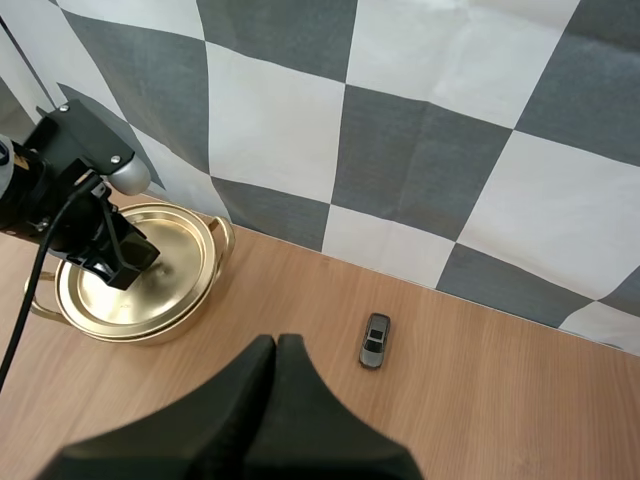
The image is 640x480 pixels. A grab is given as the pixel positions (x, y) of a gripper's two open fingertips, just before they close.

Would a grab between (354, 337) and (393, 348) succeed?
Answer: Yes

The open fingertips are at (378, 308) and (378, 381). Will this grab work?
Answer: Yes

